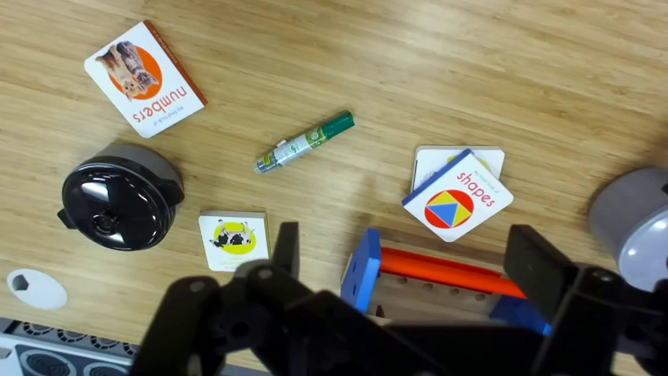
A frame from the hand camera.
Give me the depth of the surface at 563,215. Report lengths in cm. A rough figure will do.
The surface at 563,215 sits about 50 centimeters away.
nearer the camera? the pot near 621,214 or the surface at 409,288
the pot near 621,214
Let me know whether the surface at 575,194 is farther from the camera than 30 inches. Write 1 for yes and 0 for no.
0
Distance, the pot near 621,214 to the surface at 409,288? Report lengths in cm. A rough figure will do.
Close to 28 centimeters.
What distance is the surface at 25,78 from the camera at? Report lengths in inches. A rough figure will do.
17 inches.
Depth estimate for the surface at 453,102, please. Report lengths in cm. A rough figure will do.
Somewhere near 43 centimeters.
